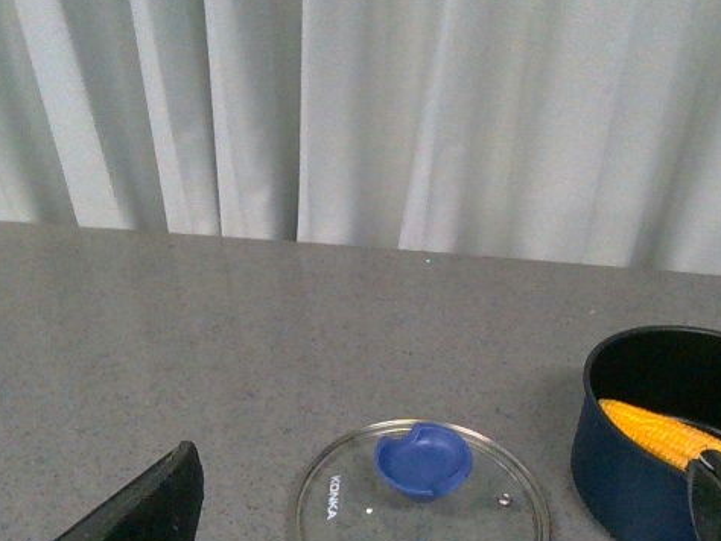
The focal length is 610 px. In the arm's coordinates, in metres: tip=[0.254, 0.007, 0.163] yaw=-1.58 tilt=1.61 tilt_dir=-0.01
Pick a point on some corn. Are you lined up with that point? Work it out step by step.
Corn: pixel (674, 441)
Spot straight below the gripper: below the picture
Error right in the picture ~ 0.182 m
Error up in the picture ~ 0.231 m
Picture right, in the arm's axes = (cos(yaw), sin(yaw)) = (cos(-1.58), sin(-1.58)) = (-0.009, -1.000)
Picture up, in the arm's axes = (-sin(yaw), cos(yaw)) = (1.000, -0.009)
Move = error right * picture right + error up * picture up = 0.182 * (-0.009, -1.000) + 0.231 * (1.000, -0.009) = (0.229, -0.184) m
Goal = tip + move = (0.254, 0.007) + (0.229, -0.184) = (0.483, -0.177) m
Length of the move = sqrt(0.229**2 + (-0.184)**2) = 0.294 m
Lined up (within 0.02 m)? 0.294 >= 0.02, so no
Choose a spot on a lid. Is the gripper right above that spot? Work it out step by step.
Lid: pixel (420, 525)
Spot straight below the gripper: below the picture
Error right in the picture ~ 0.022 m
Error up in the picture ~ 0.212 m
Picture right, in the arm's axes = (cos(yaw), sin(yaw)) = (cos(-1.58), sin(-1.58)) = (-0.009, -1.000)
Picture up, in the arm's axes = (-sin(yaw), cos(yaw)) = (1.000, -0.009)
Move = error right * picture right + error up * picture up = 0.022 * (-0.009, -1.000) + 0.212 * (1.000, -0.009) = (0.212, -0.024) m
Goal = tip + move = (0.254, 0.007) + (0.212, -0.024) = (0.466, -0.017) m
Length of the move = sqrt(0.212**2 + (-0.024)**2) = 0.213 m
Lined up (within 0.02 m)? 0.213 >= 0.02, so no
